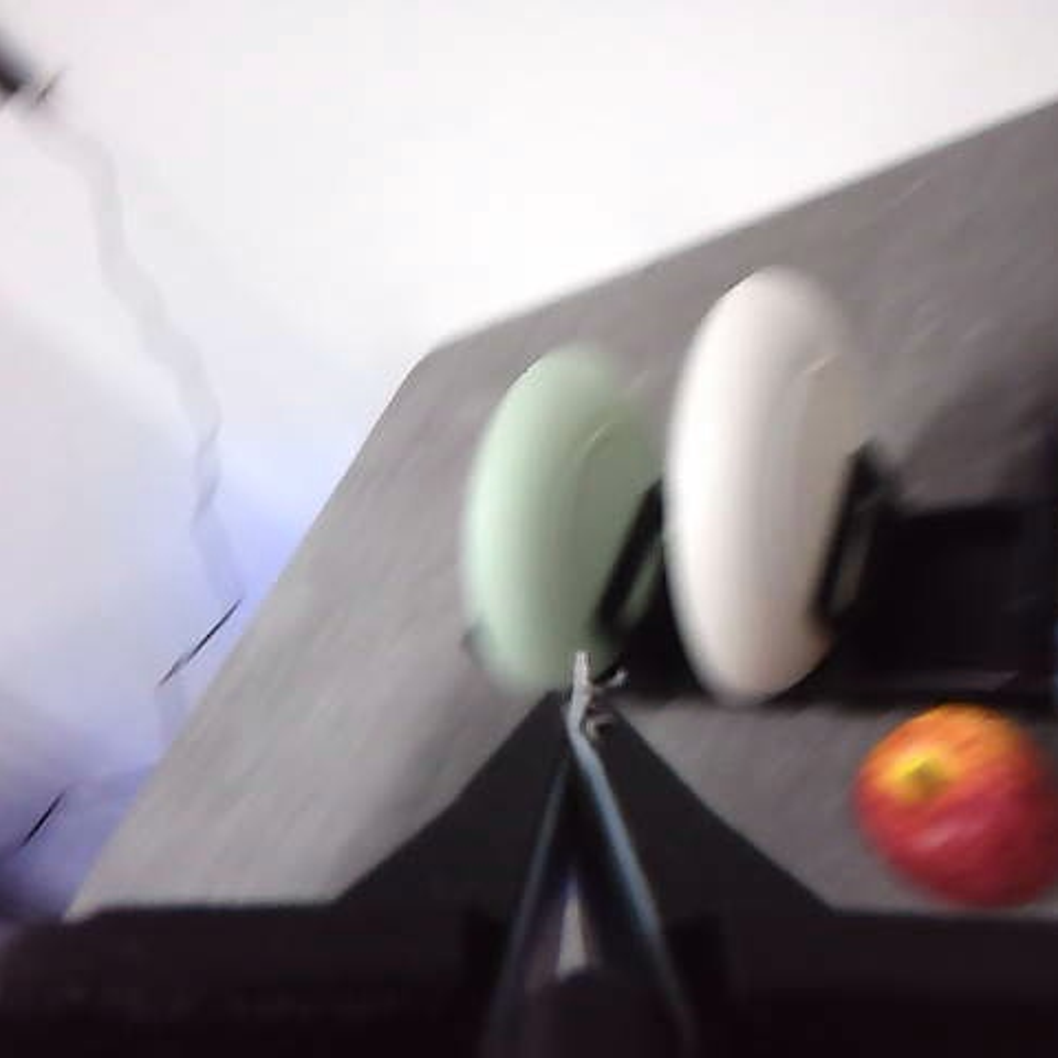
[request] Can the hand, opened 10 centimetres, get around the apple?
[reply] Yes
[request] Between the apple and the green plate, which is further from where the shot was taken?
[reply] Farther: the green plate
